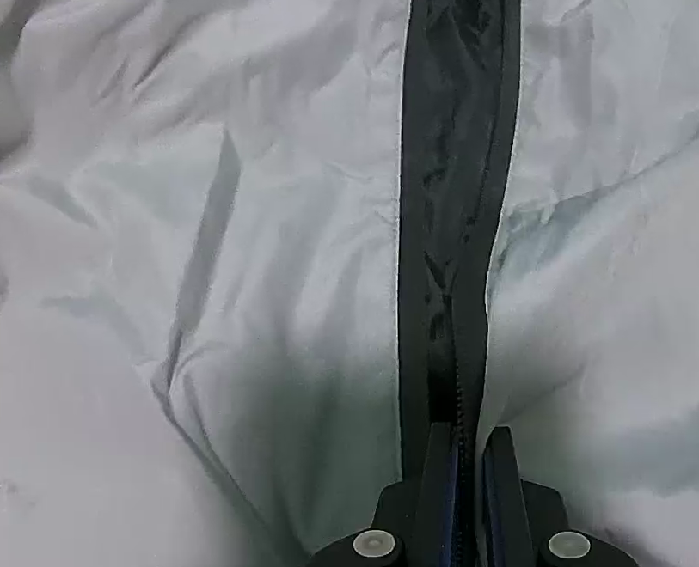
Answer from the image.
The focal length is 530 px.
Q1. State how much farther from the camera the spot at (236,33) is than the spot at (106,226).
A1. 2.6 cm

Q2. State how much farther from the camera the spot at (82,126) is than the spot at (618,528).
A2. 4.1 cm

Q3. How far back from the lens is the spot at (671,345)?
A3. 14.6 cm

Q4. Distance, the spot at (671,345) to the spot at (618,528)?
A4. 6.3 cm

Q5. The spot at (239,252) from the spot at (236,33), distance?
A5. 8.7 cm

Q6. How far does the spot at (424,202) lie from the point of view of this shot?
A6. 16.7 cm

